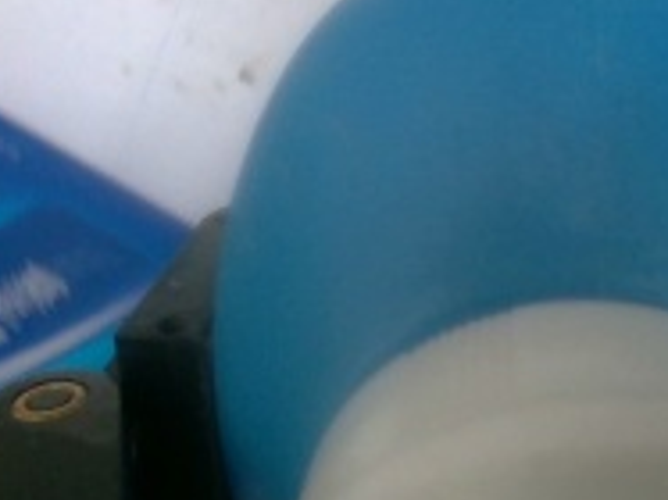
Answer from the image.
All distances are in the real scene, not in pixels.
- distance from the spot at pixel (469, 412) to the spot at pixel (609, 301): 2.1 cm
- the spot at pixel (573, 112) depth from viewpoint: 7.7 cm
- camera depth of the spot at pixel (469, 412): 6.1 cm
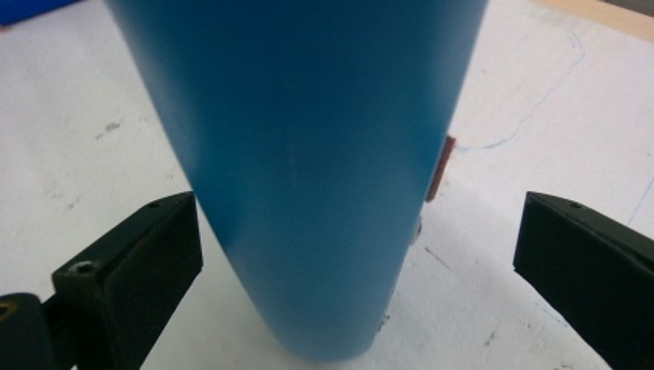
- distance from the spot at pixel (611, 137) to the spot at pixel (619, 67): 8.0 cm
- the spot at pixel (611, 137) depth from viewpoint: 20.3 cm
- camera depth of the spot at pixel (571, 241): 7.6 cm
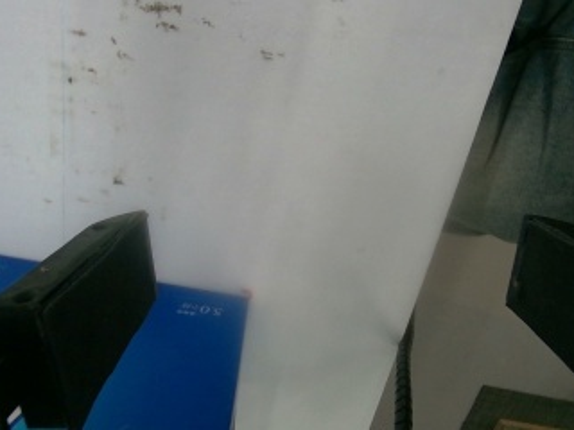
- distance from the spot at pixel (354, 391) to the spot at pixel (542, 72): 37.4 cm
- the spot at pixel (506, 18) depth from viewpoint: 25.9 cm
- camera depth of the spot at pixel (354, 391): 36.5 cm
